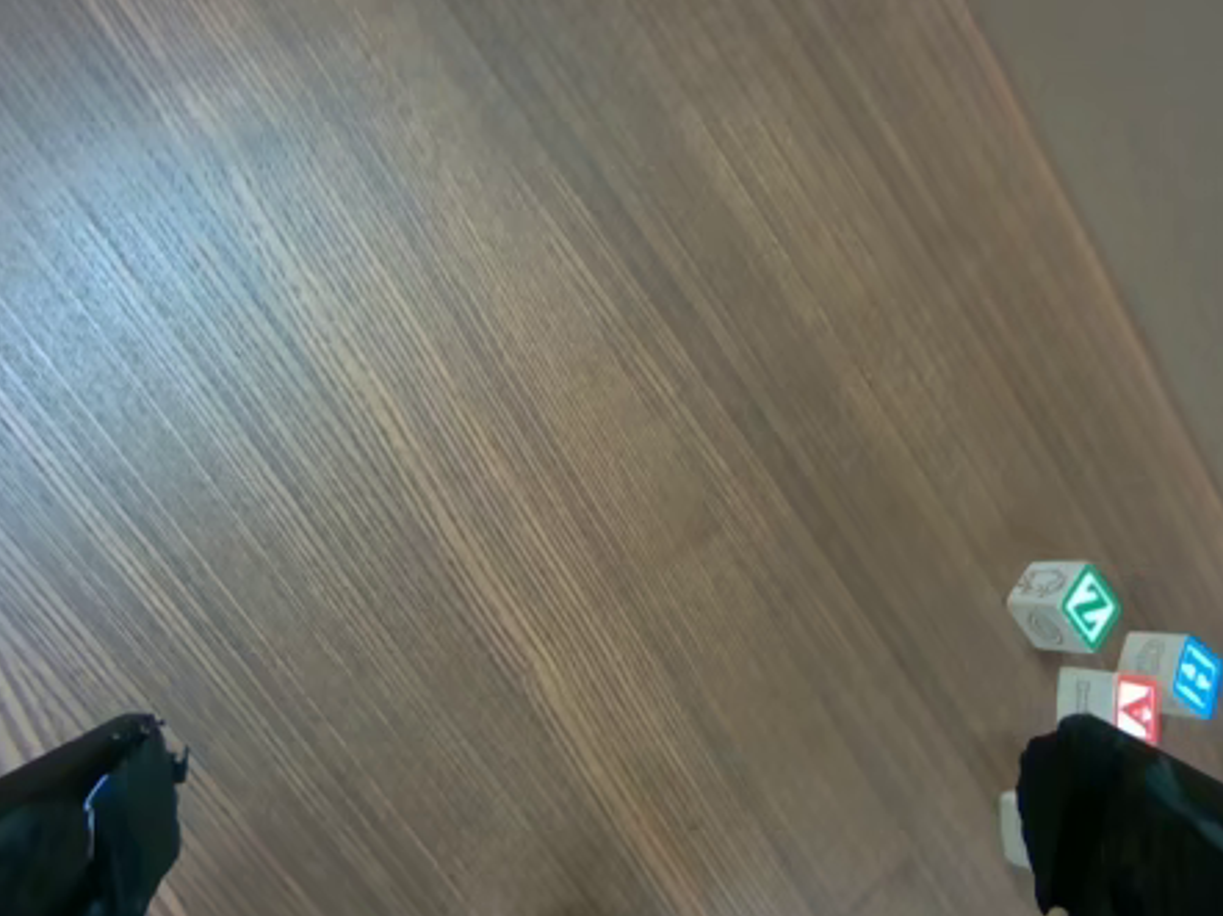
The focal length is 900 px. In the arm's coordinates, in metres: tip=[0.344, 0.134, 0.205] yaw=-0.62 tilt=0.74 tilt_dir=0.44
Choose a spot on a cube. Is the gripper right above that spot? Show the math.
Cube: pixel (1061, 599)
Where the gripper would land: (335, 648)
Error right in the picture ≈ 0.299 m
Error up in the picture ≈ 0.018 m
Picture right, in the arm's axes = (cos(yaw), sin(yaw)) = (cos(-0.62), sin(-0.62)) = (0.814, -0.581)
Picture up, in the arm's axes = (-sin(yaw), cos(yaw)) = (0.581, 0.814)
Move = error right × picture right + error up × picture up = 0.299 × (0.814, -0.581) + 0.018 × (0.581, 0.814) = (0.254, -0.159) m
Goal = tip + move = (0.344, 0.134) + (0.254, -0.159) = (0.598, -0.025) m
Length of the move = √(0.254² + (-0.159)²) = 0.300 m
Lined up (within 0.02 m)? 0.300 ≥ 0.02, so no
